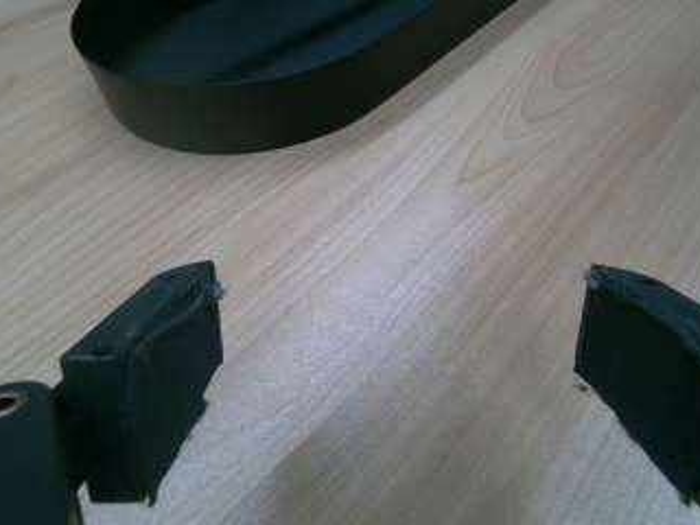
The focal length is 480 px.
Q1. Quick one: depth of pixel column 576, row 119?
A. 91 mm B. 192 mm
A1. B.

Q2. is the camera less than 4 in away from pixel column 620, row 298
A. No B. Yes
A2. B.

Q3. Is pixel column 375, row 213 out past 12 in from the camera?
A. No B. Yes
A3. A.

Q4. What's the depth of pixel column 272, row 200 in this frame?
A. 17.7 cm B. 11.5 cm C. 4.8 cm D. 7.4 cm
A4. A.

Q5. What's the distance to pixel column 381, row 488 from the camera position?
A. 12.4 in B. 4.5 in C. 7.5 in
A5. B.

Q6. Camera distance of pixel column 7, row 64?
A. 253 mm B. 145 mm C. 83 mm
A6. A.

